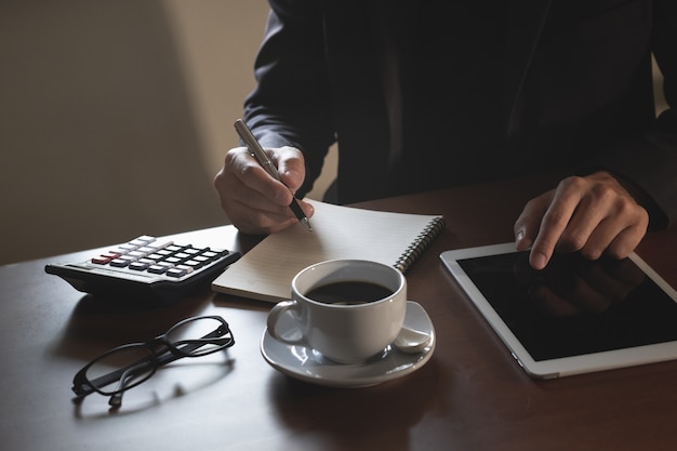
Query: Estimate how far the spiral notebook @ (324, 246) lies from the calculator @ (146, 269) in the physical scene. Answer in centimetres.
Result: 17.9 cm
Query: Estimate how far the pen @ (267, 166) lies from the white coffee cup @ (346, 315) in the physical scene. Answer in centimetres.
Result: 33.0 cm
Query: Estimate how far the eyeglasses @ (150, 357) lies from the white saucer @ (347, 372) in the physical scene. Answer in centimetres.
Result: 16.8 cm
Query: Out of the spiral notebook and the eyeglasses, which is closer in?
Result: the eyeglasses
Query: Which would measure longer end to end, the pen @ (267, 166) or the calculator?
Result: the calculator
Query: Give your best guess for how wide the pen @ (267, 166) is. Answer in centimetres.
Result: 1.1 cm
